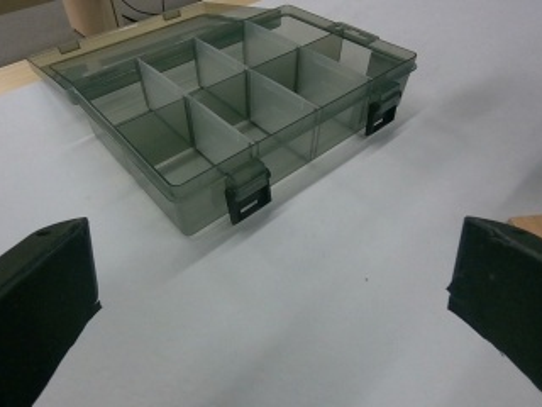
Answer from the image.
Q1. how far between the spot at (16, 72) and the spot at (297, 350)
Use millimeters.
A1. Best guess: 393mm.

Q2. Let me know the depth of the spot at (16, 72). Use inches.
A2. Depth: 14.1in.

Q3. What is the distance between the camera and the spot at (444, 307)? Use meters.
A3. Estimated at 0.179m.

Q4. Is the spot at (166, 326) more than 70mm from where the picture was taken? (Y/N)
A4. Y

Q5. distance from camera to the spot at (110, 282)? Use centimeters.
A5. Maybe 17.9cm.

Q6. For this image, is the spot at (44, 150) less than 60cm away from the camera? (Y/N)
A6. Y

